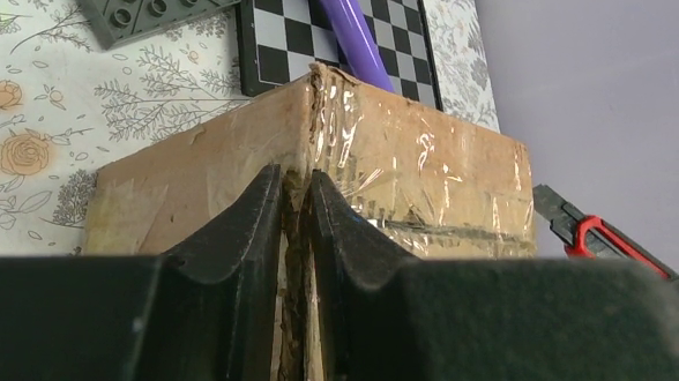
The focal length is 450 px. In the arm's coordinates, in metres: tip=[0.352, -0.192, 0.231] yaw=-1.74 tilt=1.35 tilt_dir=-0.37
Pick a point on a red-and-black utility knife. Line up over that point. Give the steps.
Red-and-black utility knife: pixel (588, 237)
Spot straight below the gripper: (180, 214)
Error right in the image ≈ 0.192 m
Error up in the image ≈ -0.001 m
Image right, in the arm's axes = (cos(yaw), sin(yaw)) = (cos(-1.74), sin(-1.74)) = (-0.168, -0.986)
Image up, in the arm's axes = (-sin(yaw), cos(yaw)) = (0.986, -0.168)
Move = error right × image right + error up × image up = 0.192 × (-0.168, -0.986) + (-0.001) × (0.986, -0.168) = (-0.033, -0.189) m
Goal = tip + move = (0.352, -0.192) + (-0.033, -0.189) = (0.319, -0.381) m
Length of the move = √((-0.033)² + (-0.189)²) = 0.192 m
Already lined up (within 0.02 m)? 0.192 ≥ 0.02, so no
